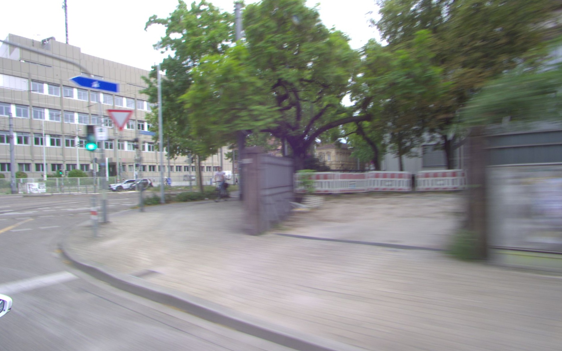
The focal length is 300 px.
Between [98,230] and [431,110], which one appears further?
[431,110]

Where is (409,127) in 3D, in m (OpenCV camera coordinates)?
(9.09, -3.30, 21.38)

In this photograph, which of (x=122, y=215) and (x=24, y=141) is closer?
(x=122, y=215)

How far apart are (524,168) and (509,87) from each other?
1.32m

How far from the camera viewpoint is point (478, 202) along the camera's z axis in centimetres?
454

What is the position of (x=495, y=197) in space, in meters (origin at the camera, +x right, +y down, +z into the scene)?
(3.23, 0.31, 4.56)

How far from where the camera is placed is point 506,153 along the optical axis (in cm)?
451

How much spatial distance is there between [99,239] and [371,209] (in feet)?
25.4

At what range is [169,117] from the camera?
2165cm

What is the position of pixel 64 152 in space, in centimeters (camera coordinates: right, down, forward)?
(-4152, -422, 5703)

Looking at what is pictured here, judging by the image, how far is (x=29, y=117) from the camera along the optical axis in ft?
174

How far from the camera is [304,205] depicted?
11.1 meters

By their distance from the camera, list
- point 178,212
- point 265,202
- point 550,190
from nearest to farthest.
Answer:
point 550,190, point 265,202, point 178,212

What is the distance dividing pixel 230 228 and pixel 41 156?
207ft

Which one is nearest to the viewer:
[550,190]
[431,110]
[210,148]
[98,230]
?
[550,190]

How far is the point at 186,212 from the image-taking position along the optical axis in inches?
453

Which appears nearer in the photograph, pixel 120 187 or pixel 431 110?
pixel 431 110

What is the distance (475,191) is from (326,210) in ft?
18.7

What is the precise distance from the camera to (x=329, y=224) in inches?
318

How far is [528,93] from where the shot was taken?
442cm

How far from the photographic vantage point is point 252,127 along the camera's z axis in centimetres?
1029

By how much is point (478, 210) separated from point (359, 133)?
24.5 meters

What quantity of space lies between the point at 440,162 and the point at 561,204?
31.3m
